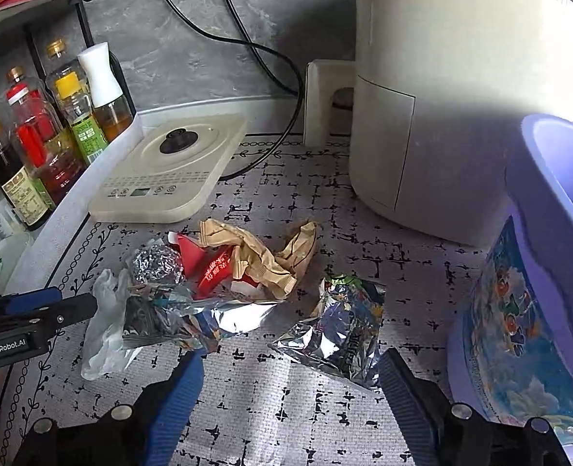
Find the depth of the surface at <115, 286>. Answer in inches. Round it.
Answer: 9 inches
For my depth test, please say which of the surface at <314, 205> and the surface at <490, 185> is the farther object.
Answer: the surface at <314, 205>
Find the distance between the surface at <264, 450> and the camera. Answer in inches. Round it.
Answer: 6 inches
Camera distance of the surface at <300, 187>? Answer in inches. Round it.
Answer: 13 inches
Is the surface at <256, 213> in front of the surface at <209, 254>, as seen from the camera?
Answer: nope
